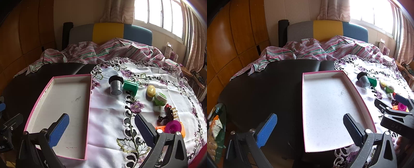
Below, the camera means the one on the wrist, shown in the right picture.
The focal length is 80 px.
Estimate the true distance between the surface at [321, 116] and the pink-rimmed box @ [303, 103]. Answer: Roughly 6.7 cm
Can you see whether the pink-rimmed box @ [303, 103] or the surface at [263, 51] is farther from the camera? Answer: The surface at [263, 51]
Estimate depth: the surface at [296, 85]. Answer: Roughly 34.2 cm
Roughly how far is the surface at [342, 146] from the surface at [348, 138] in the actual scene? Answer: Roughly 2.8 cm
